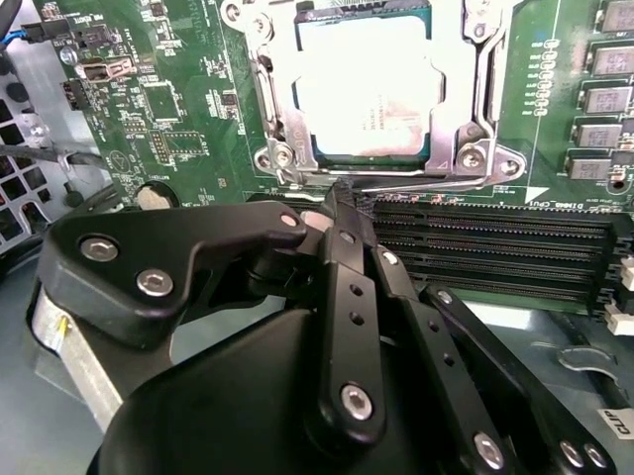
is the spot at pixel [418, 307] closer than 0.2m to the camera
Yes.
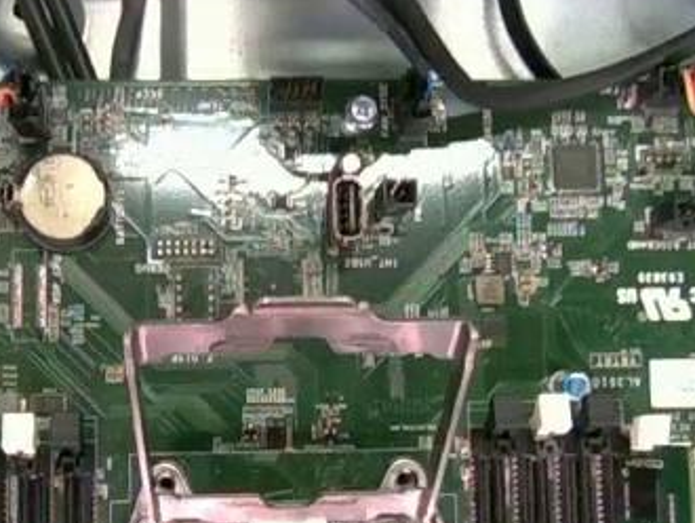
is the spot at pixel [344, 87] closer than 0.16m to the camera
No.
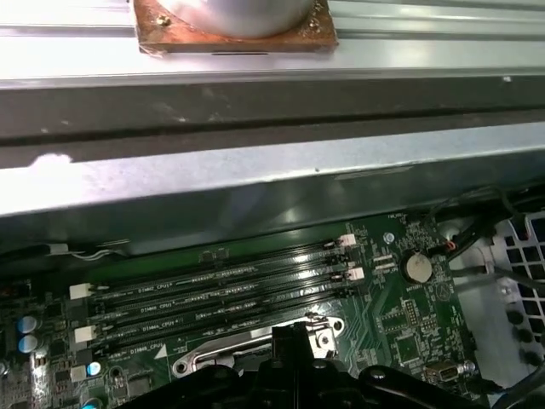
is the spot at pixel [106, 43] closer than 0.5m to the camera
Yes.
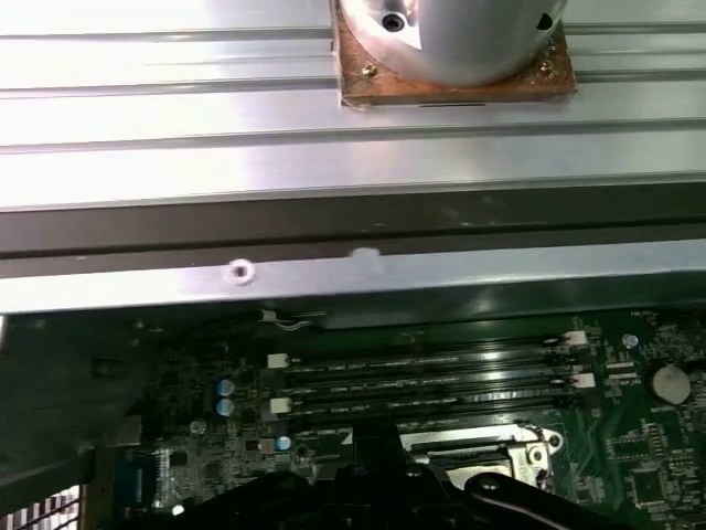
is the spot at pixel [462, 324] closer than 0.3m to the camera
Yes.
